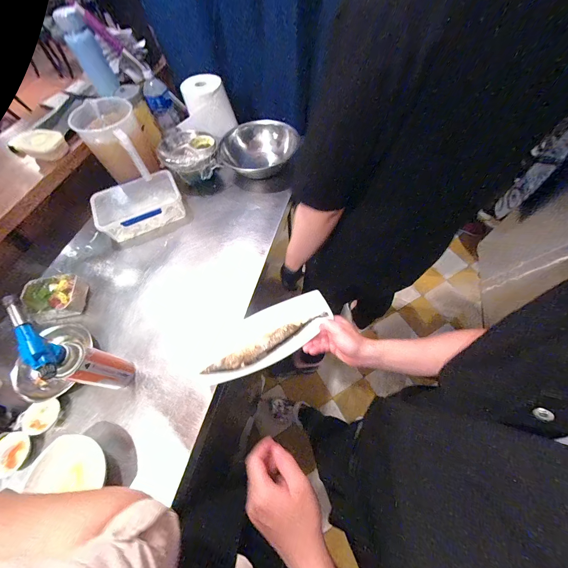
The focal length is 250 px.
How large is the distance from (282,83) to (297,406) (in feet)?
3.98

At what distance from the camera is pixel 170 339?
0.62 m

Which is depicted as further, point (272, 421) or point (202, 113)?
point (272, 421)

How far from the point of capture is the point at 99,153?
694 millimetres

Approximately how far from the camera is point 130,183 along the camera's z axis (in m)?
0.75

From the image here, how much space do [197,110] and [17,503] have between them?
97.8 cm

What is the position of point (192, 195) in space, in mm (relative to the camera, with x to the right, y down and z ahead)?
(-302, -293, 828)

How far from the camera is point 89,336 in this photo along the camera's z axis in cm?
60.0

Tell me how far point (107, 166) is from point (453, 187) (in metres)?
0.93

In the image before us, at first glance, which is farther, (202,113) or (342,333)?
(202,113)

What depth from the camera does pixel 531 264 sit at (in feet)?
2.86

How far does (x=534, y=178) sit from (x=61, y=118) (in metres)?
1.63

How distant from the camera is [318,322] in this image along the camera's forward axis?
48.4cm

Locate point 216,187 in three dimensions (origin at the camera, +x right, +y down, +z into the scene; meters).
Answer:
(-0.229, -0.325, 0.838)

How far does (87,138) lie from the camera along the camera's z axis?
2.153 ft

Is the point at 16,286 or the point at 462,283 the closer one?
the point at 16,286

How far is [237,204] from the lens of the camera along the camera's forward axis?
2.641ft

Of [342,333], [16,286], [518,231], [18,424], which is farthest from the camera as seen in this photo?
[518,231]

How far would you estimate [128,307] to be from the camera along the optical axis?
0.67 m

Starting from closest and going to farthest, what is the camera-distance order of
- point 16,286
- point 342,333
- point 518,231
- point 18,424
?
point 342,333 → point 18,424 → point 16,286 → point 518,231

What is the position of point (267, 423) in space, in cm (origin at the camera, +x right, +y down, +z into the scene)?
(-7.3, 63.7, 113.6)

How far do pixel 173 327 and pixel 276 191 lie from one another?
544 millimetres

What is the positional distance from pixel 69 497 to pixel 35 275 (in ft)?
2.24
